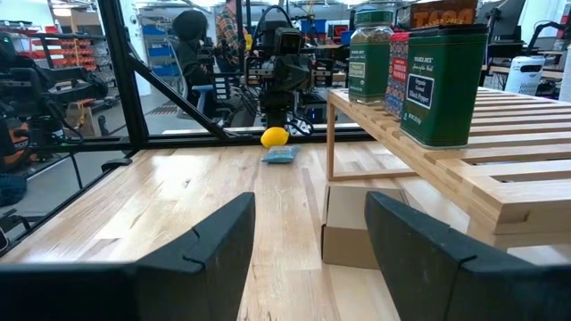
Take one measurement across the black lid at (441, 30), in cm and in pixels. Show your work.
True size: about 5.2 cm
Endpoints: (411, 32), (487, 28)
Apparent size = sqrt((487 - 411)^2 + (32 - 28)^2) = 76 px
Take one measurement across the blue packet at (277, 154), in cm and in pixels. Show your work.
True size: about 6.8 cm
Endpoints: (265, 155), (295, 154)
Apparent size = sqrt((295 - 265)^2 + (155 - 154)^2) = 30 px
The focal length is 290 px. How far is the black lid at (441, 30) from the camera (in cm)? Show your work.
Depth = focal length * true size / apparent size = 290 * 5.2 / 76 = 19.8 cm
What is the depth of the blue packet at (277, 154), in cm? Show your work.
Depth = focal length * true size / apparent size = 290 * 6.8 / 30 = 65.7 cm
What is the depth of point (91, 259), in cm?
36.0
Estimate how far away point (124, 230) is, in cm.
41.5
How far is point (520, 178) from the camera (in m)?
0.165
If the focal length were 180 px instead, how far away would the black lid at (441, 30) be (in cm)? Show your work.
Depth = focal length * true size / apparent size = 180 * 5.2 / 76 = 12.3 cm
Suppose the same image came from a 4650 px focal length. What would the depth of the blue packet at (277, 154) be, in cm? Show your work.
Depth = focal length * true size / apparent size = 4650 * 6.8 / 30 = 1054.0 cm
